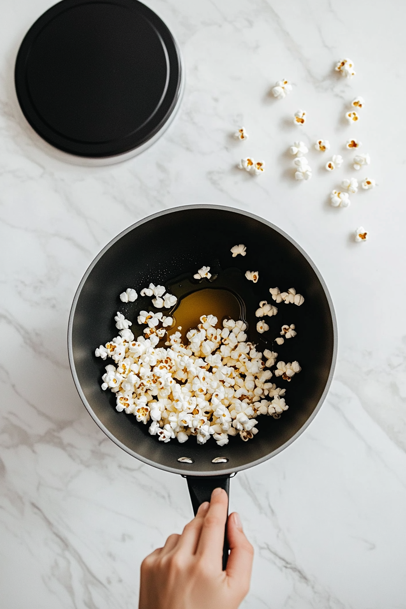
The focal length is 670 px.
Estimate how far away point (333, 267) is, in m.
0.680
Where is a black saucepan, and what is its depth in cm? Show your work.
Position in the image: (175, 266)
Edge pixels: (177, 207), (241, 468)
Size in pixels = sqrt((241 - 177)**2 + (468 - 207)**2) = 269 px
Physical size ~ 25.5 cm
Depth = focal length * physical size / size in pixels = 670 * 25.5 / 269 = 63.5 cm
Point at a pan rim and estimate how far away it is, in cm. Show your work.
Position in the image: (109, 432)
Edge pixels: (187, 205), (214, 474)
Size in pixels = sqrt((214 - 187)**2 + (474 - 205)**2) = 270 px
Physical size ~ 23.3 cm
Depth = focal length * physical size / size in pixels = 670 * 23.3 / 270 = 57.8 cm
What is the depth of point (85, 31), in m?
0.682
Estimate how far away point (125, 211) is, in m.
0.682
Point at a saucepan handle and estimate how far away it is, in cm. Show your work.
Position in the image: (205, 495)
Edge pixels: (201, 476), (224, 568)
Size in pixels = sqrt((224 - 201)**2 + (568 - 476)**2) = 95 px
Physical size ~ 8.2 cm
Depth = focal length * physical size / size in pixels = 670 * 8.2 / 95 = 57.8 cm
